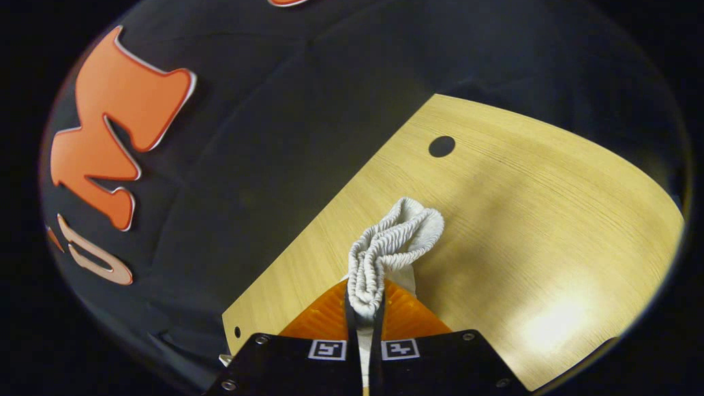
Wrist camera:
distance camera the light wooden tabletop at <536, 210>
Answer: 8.8 inches
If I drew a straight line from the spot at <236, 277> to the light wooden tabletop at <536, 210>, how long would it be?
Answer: 29.0 inches
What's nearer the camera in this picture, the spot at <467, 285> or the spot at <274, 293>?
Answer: the spot at <467, 285>
